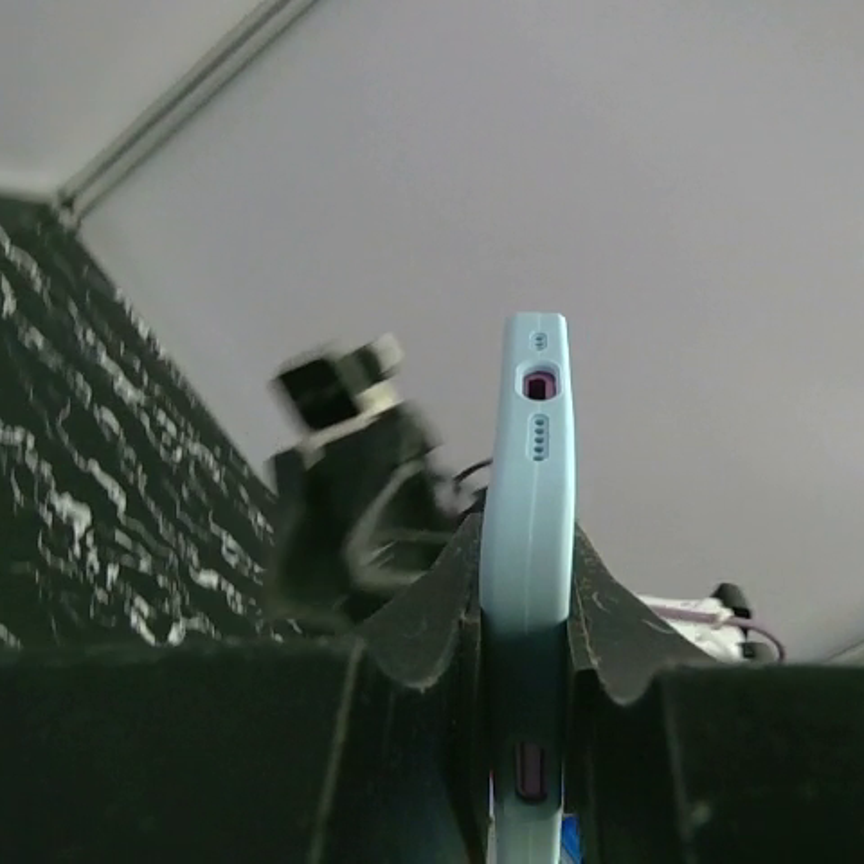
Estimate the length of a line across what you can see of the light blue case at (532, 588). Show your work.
True size ≈ 1.2 cm
Opposite edges: (479, 586), (568, 590)
Apparent size = sqrt((568 - 479)^2 + (590 - 586)^2) = 89 px
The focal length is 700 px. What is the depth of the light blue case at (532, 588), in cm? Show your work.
Depth = focal length * true size / apparent size = 700 * 1.2 / 89 = 9.4 cm
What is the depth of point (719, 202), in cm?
78.3
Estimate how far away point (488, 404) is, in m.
0.88
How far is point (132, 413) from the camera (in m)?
0.74
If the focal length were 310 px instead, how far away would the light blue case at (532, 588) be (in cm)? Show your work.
Depth = focal length * true size / apparent size = 310 * 1.2 / 89 = 4.2 cm
